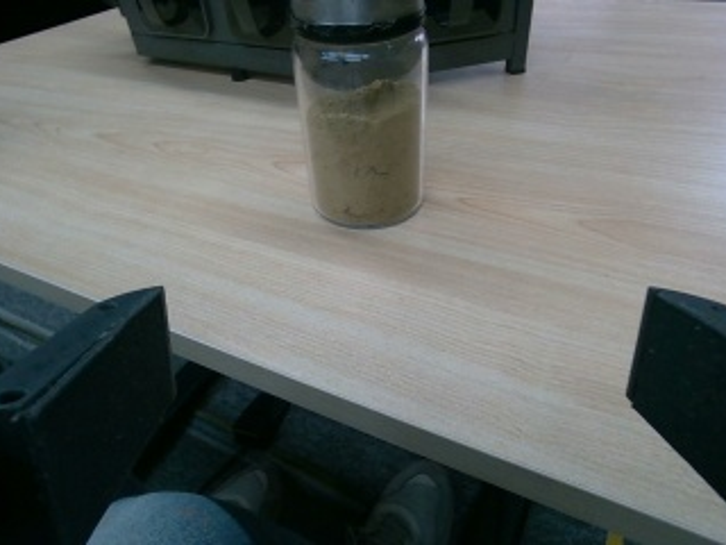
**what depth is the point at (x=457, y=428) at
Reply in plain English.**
The point at (x=457, y=428) sits about 15.6 centimeters away.

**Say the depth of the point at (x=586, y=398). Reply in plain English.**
Its depth is about 16.1 centimeters.

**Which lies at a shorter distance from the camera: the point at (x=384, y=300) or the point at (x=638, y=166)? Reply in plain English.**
The point at (x=384, y=300) is nearer the lens.

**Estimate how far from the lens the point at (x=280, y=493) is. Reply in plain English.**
That's 73.7 centimeters.

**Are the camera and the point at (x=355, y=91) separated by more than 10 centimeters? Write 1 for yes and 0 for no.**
1

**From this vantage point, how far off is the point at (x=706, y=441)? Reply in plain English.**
The camera is 7.9 centimeters from the point at (x=706, y=441).

